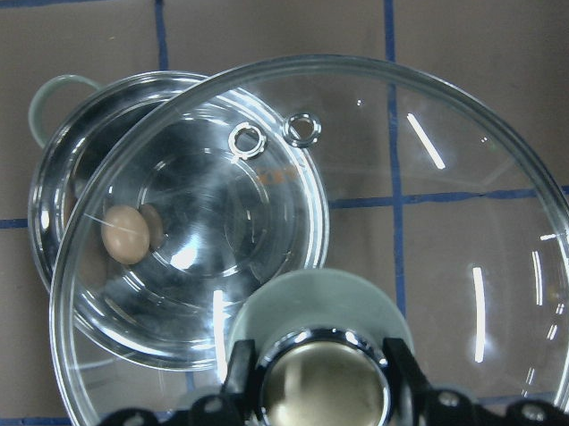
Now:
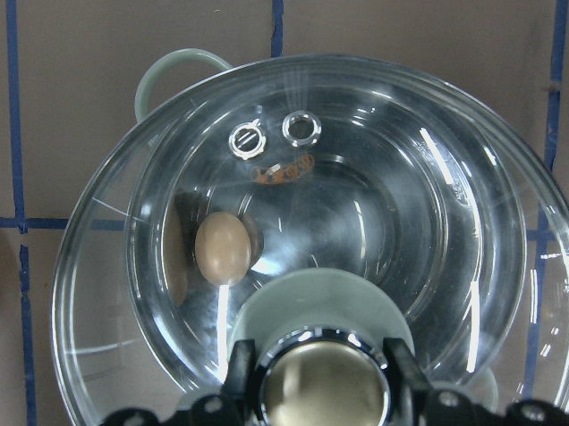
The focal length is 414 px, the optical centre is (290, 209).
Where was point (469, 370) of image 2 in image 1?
hidden
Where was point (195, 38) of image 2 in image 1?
[96, 62]
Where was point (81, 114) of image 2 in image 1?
[8, 132]
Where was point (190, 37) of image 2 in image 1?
[91, 61]
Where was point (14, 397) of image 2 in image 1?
out of view
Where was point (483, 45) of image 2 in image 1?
[330, 49]
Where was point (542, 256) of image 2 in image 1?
[397, 217]
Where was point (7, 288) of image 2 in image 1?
out of view
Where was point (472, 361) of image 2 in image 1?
hidden
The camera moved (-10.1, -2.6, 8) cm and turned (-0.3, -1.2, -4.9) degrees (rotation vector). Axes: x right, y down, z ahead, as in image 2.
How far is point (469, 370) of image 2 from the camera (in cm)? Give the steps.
Match in image 1: hidden, so can't triangulate
Depth ≈ 24.8 cm
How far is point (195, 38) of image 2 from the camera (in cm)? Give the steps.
Match in image 1: (96, 62)
Lens distortion: small
Corrected for the turn = (96, 62) rotated by (0.3, 1.2, 4.9) degrees = (119, 45)
Disparity in x = 119 − 195 = -76 px
Pixels from centre = 119 − 290 = -171 px
Depth = (focal length × move right − pixels from centre × move ahead) / disparity = (414 × (-10.1) − (-171) × 8) / (-76) = (-4181.4 − (-1368)) / (-76) = -2813.4 / (-76) = 37.0 cm
